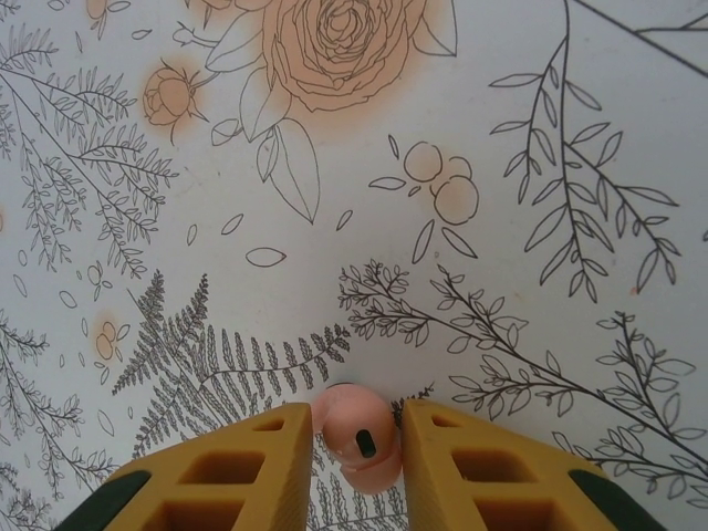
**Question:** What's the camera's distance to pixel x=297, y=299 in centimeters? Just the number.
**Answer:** 10.7

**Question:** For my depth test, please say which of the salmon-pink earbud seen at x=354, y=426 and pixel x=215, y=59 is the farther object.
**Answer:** pixel x=215, y=59

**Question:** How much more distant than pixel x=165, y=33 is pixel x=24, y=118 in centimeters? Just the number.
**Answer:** 3.7

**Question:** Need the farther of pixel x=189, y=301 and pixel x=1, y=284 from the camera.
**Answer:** pixel x=1, y=284

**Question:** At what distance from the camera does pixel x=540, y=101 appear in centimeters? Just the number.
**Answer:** 7.8

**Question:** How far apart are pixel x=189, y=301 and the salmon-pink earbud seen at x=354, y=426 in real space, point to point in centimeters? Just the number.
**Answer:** 6.3

